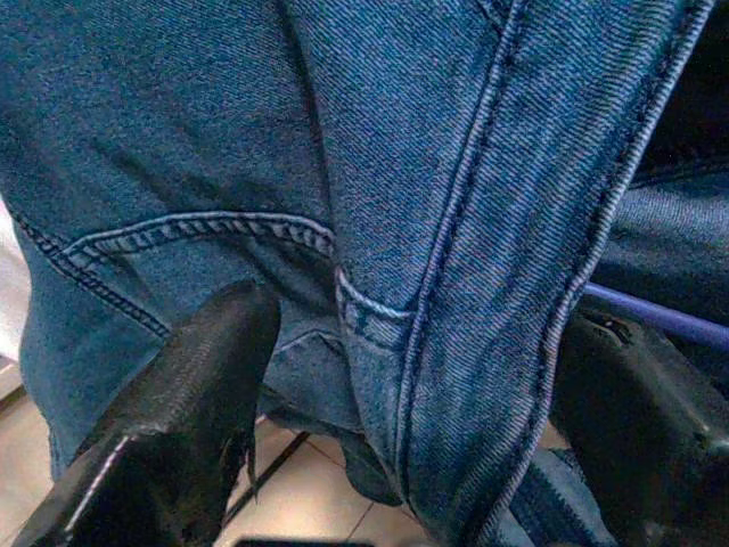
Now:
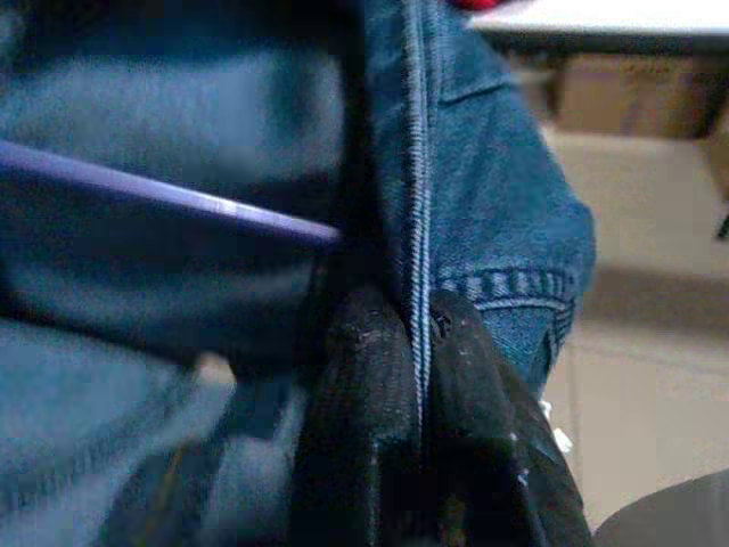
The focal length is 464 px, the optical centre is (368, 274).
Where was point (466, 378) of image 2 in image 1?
on the gripper
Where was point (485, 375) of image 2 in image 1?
on the gripper
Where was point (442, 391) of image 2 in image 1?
on the gripper
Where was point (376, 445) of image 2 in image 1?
on the gripper
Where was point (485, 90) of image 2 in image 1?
out of view
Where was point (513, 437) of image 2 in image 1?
on the gripper
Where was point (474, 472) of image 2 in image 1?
on the gripper
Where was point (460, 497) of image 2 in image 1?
on the gripper
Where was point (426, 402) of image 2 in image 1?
on the gripper
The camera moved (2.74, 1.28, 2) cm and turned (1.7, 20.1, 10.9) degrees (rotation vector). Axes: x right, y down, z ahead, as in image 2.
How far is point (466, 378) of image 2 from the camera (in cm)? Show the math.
Match in image 1: it moves with the camera, so can't triangulate
Estimated depth ≈ 6.6 cm
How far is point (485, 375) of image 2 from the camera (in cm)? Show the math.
Match in image 1: it moves with the camera, so can't triangulate
Estimated depth ≈ 6.7 cm
